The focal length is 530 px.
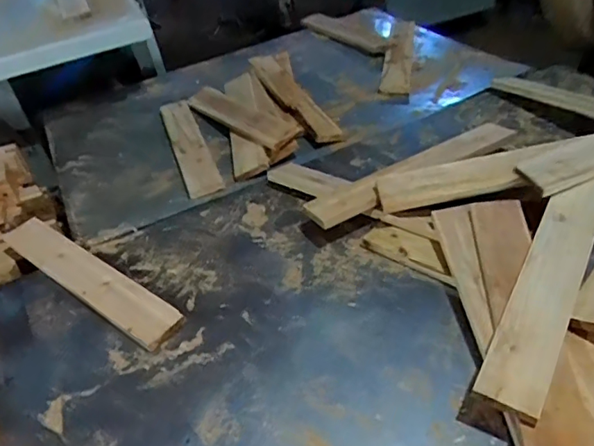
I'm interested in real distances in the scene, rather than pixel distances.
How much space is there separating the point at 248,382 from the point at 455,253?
405 millimetres

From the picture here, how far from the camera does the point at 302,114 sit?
1.487 meters

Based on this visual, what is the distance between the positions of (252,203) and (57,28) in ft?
3.527

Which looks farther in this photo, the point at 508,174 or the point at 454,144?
the point at 454,144

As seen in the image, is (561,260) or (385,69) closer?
(561,260)

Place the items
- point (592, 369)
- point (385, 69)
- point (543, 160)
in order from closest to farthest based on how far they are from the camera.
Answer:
point (592, 369), point (543, 160), point (385, 69)

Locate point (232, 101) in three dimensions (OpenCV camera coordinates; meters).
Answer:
(-0.187, -0.351, 1.518)

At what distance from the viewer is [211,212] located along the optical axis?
118.7 cm

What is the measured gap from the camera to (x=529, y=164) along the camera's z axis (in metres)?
0.958

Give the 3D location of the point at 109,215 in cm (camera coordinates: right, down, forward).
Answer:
(-44.9, -1.7, 126.0)

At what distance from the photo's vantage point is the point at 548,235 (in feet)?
2.802

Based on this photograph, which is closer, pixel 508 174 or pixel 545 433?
pixel 545 433

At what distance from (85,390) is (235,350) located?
25.0cm

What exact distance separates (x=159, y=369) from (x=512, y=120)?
97.8cm

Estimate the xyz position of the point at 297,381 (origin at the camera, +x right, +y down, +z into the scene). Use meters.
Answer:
(0.001, 0.240, 0.802)

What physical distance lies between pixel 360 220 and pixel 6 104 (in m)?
2.208

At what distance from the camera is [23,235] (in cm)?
119.9

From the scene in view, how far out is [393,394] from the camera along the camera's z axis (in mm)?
764

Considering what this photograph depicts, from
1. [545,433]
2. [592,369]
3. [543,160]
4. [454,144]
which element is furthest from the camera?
[454,144]

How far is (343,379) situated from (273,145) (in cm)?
67.1

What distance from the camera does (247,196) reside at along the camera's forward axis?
1.208 metres

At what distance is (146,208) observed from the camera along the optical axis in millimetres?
1239

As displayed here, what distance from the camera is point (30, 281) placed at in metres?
1.077
